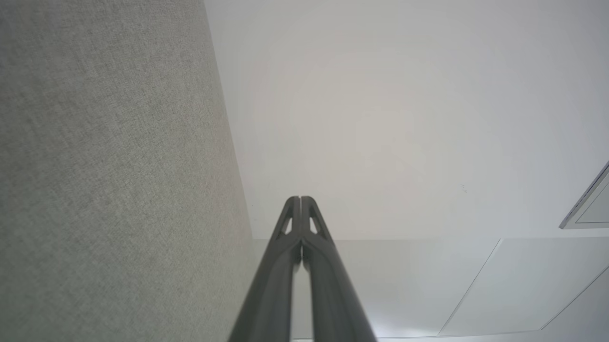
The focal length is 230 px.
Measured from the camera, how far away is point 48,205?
114mm

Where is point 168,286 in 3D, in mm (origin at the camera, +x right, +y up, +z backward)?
(-124, -116, -210)

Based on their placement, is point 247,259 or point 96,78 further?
point 247,259

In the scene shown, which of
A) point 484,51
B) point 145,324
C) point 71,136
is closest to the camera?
point 71,136

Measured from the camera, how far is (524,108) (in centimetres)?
48.7

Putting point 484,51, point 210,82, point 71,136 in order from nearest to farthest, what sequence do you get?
point 71,136, point 210,82, point 484,51

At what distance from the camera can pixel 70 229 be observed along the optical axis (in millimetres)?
125

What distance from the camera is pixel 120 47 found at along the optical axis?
15.9 cm

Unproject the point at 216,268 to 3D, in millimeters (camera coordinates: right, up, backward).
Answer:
(-117, -147, -314)

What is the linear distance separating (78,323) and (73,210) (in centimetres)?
6.9

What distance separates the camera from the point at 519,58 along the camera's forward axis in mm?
431

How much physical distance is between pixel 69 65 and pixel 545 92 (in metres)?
0.733

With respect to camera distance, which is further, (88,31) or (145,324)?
(145,324)

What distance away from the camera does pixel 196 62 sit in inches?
10.66

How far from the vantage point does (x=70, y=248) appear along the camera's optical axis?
0.125 metres

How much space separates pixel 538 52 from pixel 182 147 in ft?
2.081

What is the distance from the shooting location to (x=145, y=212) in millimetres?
182

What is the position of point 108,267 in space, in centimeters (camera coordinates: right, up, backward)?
(-12.9, -7.1, -14.9)

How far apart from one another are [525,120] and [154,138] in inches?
27.66

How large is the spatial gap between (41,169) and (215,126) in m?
0.217

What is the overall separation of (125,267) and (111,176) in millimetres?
68

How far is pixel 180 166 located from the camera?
22.9 cm

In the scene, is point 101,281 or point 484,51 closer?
point 101,281
